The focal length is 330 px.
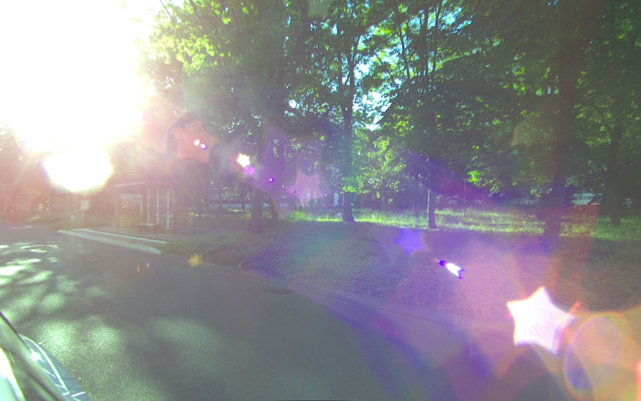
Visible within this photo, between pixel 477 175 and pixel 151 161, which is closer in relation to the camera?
pixel 477 175

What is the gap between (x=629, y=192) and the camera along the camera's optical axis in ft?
99.0

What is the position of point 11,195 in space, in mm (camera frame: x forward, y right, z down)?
(50465, -46001, -489)

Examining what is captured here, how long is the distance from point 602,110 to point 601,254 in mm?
7295

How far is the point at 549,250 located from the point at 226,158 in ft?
41.5

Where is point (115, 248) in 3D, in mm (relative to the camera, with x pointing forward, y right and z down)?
(13585, -8149, 1961)

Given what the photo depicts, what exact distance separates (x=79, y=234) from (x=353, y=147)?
58.8ft

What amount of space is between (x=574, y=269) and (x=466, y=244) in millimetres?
6075

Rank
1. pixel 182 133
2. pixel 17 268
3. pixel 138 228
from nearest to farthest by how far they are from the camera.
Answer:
1. pixel 17 268
2. pixel 138 228
3. pixel 182 133

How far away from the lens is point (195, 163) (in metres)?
26.3

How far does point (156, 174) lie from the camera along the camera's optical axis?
2367 centimetres

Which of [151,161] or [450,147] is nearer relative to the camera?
[450,147]

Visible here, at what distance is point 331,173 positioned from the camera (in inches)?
679

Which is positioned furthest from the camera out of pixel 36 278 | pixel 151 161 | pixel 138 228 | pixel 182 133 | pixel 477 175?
pixel 151 161

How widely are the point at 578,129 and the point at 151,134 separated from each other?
21138mm

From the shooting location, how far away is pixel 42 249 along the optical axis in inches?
554

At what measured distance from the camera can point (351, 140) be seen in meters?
18.6

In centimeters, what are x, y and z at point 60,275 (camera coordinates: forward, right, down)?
(782, -598, 174)

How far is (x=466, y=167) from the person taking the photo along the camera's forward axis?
13.3 metres

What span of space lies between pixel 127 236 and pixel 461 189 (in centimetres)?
3209

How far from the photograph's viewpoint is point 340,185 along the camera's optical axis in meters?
19.5

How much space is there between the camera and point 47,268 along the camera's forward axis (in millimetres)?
8934

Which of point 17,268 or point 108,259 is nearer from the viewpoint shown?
point 17,268
